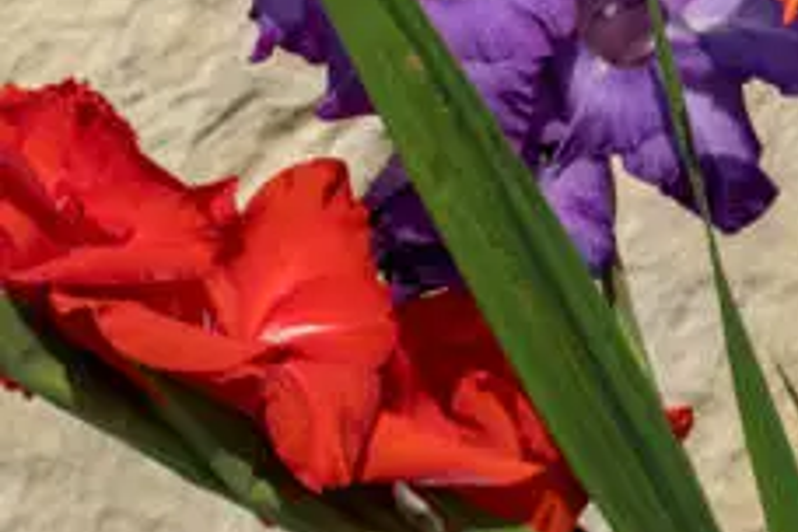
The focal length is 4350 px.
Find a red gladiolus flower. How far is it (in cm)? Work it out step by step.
Pixel: (271, 323)
Opposite edges: (54, 295), (393, 341)
Size in pixels = sqrt((393 - 54)**2 + (341 - 295)**2) = 342 px
Real size ~ 10.0 cm
Distance from the camera = focal length * real size / size in pixels = 4350 * 10.0 / 342 = 127.2 cm
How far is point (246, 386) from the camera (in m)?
1.245
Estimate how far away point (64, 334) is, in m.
1.237
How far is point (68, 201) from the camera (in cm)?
124.0
